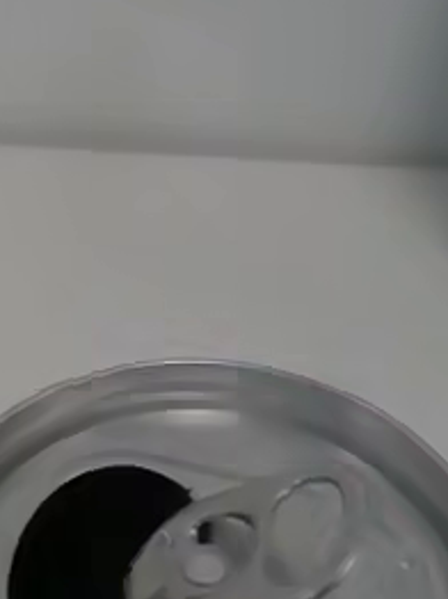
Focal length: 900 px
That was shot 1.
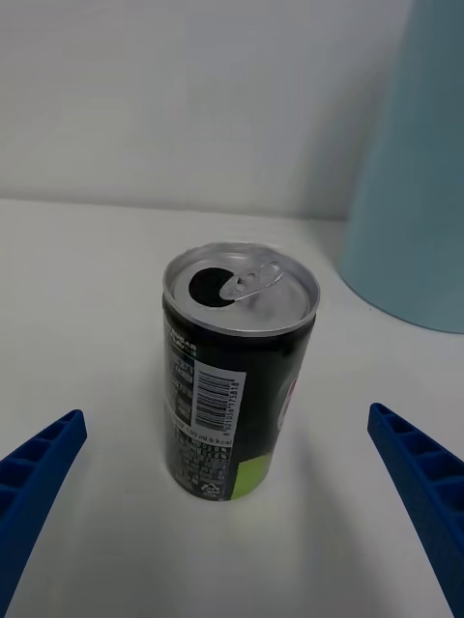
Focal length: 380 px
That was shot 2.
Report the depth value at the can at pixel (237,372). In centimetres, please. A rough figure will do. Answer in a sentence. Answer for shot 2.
The depth is 12 centimeters.
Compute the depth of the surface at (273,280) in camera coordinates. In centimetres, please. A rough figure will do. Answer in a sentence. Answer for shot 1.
The surface at (273,280) sits about 30 centimeters away.
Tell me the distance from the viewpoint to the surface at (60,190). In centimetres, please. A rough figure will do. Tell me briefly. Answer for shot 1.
Maybe 34 centimeters.
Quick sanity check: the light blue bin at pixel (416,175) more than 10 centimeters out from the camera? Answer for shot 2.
Yes
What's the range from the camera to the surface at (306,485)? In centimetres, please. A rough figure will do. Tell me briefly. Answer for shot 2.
Estimated at 18 centimeters.
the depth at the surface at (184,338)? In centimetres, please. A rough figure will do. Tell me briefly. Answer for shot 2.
12 centimeters from the camera.
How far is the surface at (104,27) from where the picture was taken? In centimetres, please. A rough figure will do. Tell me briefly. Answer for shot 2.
32 centimeters, roughly.
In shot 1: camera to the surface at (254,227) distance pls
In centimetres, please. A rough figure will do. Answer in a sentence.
The surface at (254,227) sits about 33 centimeters away.
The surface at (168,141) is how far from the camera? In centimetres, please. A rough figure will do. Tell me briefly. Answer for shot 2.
Maybe 37 centimeters.
